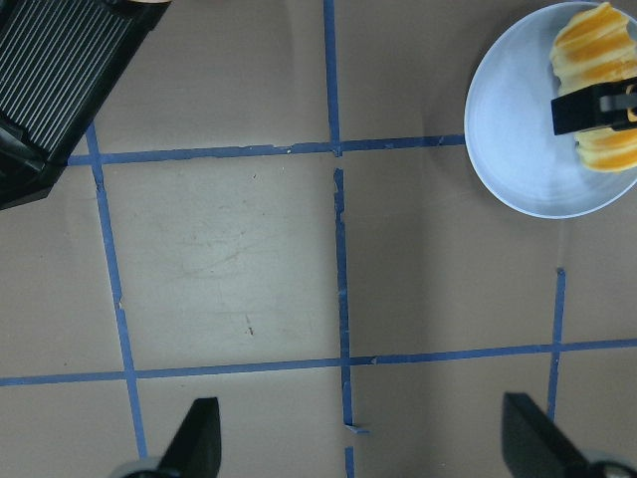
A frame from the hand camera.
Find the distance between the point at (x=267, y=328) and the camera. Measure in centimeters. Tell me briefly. About 50.6 cm from the camera.
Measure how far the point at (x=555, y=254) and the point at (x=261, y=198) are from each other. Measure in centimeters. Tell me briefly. 32.0 cm
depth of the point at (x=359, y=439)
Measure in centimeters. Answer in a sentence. That's 54.5 cm.
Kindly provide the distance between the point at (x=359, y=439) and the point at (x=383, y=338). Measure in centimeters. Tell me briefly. About 13.2 cm.
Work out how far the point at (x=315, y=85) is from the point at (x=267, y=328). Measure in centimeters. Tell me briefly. roughly 25.9 cm
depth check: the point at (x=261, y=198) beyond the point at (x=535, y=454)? Yes
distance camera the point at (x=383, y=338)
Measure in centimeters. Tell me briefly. Roughly 51.4 cm from the viewpoint.
